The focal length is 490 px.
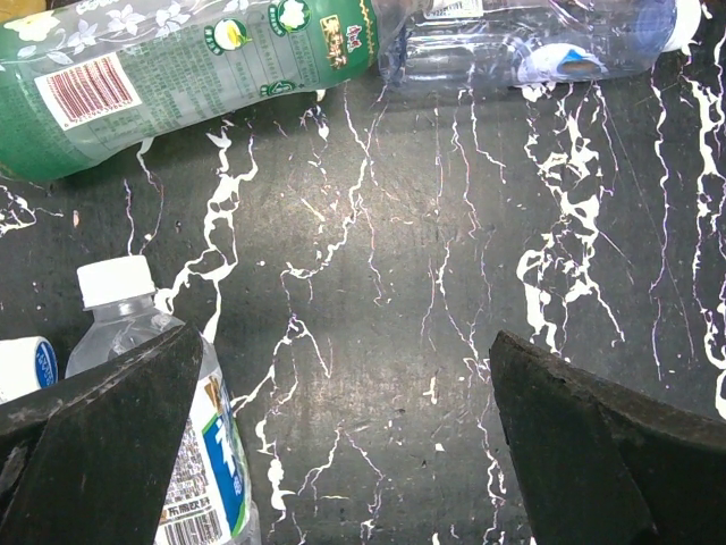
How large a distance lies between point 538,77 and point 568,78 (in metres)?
0.023

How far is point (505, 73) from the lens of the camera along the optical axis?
27.8 centimetres

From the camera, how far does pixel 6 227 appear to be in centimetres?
24.2

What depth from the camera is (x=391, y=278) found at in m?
0.287

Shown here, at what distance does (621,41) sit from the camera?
0.276 meters

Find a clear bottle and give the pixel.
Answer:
(217, 455)

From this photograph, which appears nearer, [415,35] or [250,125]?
[415,35]

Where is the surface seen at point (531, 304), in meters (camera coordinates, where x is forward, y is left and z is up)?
(0.307, -0.104, -0.020)

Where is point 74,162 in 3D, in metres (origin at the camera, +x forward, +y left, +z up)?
(0.209, 0.125, 0.048)

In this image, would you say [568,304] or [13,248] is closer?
[13,248]

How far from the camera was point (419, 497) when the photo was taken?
0.292 meters

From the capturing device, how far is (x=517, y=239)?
305 mm

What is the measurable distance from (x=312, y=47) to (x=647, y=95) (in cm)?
24.5

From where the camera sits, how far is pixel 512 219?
304 mm

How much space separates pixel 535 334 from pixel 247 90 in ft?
0.720

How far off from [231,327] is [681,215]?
0.299 meters

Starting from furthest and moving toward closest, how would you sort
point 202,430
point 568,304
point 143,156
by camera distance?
point 568,304
point 143,156
point 202,430

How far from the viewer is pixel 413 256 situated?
290 millimetres
